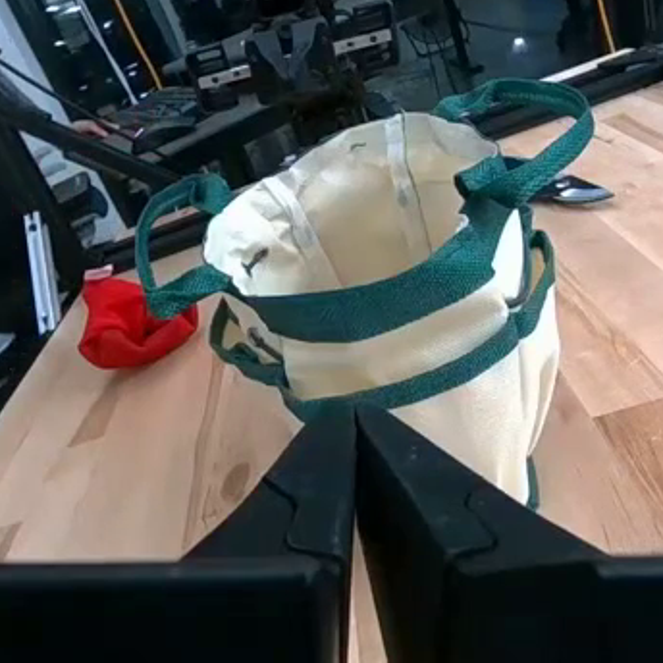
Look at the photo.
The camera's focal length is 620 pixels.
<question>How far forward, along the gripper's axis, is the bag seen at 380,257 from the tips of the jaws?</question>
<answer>10.9 in</answer>
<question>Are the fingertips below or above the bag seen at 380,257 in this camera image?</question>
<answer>Below</answer>
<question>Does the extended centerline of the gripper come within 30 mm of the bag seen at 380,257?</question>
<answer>No</answer>
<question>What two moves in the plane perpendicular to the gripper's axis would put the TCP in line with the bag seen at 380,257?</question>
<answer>1.5 in to the right, 1.8 in down</answer>
